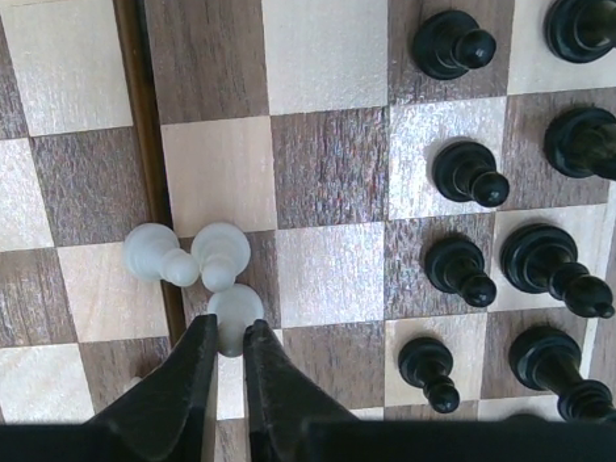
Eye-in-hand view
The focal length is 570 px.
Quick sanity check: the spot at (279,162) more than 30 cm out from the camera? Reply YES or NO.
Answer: NO
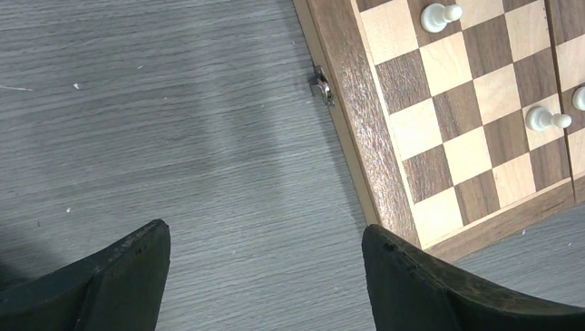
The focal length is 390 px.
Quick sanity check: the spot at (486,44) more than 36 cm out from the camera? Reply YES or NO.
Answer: NO
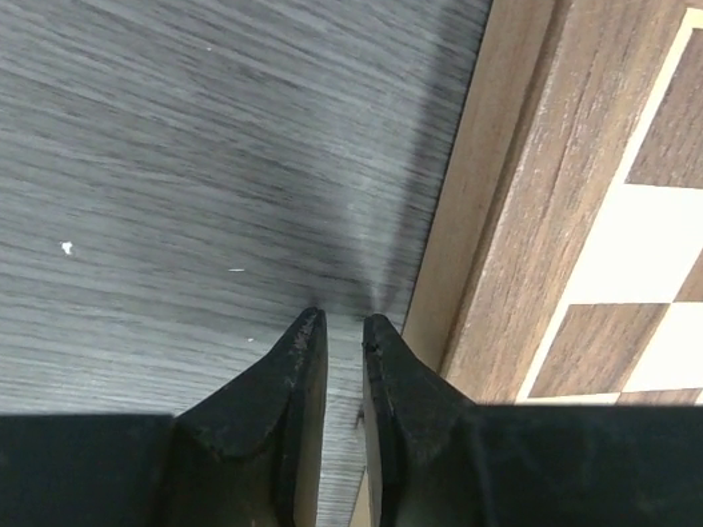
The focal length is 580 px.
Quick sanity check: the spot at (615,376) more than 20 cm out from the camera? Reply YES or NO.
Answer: NO
